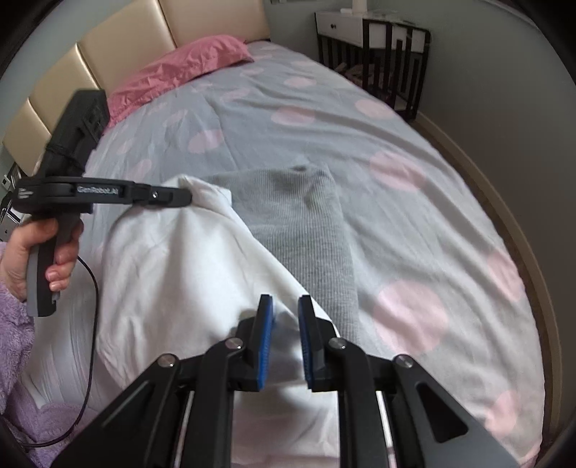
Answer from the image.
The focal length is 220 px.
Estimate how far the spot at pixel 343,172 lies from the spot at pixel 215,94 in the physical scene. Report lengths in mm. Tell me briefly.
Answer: ~426 millimeters
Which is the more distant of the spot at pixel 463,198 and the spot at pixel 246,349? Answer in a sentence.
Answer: I think the spot at pixel 463,198.
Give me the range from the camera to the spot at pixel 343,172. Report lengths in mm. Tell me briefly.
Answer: 269 millimeters from the camera.
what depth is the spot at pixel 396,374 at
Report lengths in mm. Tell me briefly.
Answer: 60 millimeters or so.
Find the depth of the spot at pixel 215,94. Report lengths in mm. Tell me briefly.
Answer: 456 millimeters, roughly.
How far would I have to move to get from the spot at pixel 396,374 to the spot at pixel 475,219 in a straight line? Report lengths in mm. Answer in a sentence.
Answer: It comes to 248 millimeters.
